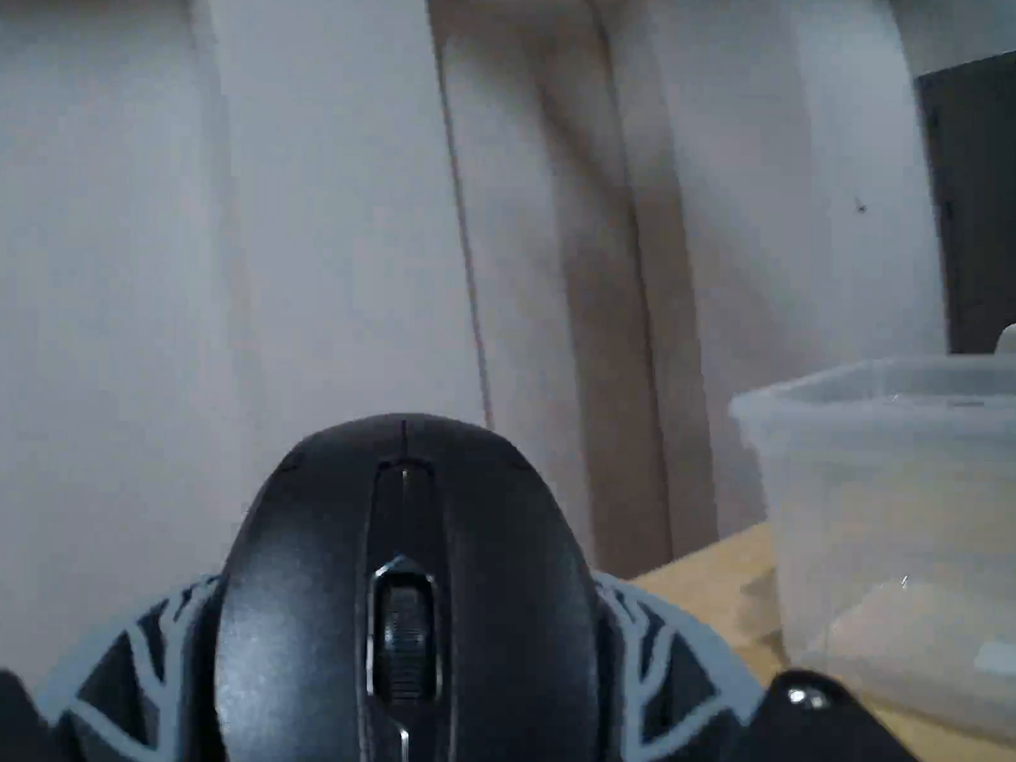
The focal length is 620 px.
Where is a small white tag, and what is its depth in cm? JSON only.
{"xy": [998, 658], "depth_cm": 22.5}
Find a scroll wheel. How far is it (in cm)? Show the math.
Position in the image: (404, 653)
Opposite edges: (405, 578), (405, 703)
Apparent size = 703 - 578 = 125 px
Real size ~ 1.8 cm
Depth = focal length * real size / apparent size = 620 * 1.8 / 125 = 8.9 cm
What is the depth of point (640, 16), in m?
1.77
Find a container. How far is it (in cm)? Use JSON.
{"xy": [1009, 535], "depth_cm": 21.3}
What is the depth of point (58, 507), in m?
1.18
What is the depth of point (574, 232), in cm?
183.6
